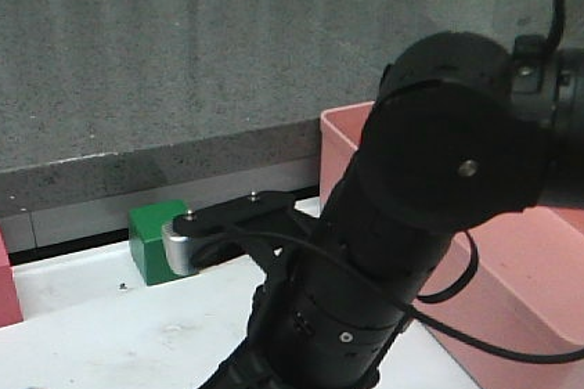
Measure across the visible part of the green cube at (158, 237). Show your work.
True span ≈ 6.7 cm
Edge pixels: (158, 204), (158, 283)
Span in the image = 283 − 204 = 79 px
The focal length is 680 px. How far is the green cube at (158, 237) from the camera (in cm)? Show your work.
Distance = focal length × true span ÷ span in the image = 680 × 6.7 ÷ 79 = 57.7 cm
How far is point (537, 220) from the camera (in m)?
0.670
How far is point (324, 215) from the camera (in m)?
0.286
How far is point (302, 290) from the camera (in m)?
0.300
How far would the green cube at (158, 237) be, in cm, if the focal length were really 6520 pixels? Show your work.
Distance = focal length × true span ÷ span in the image = 6520 × 6.7 ÷ 79 = 553.0 cm
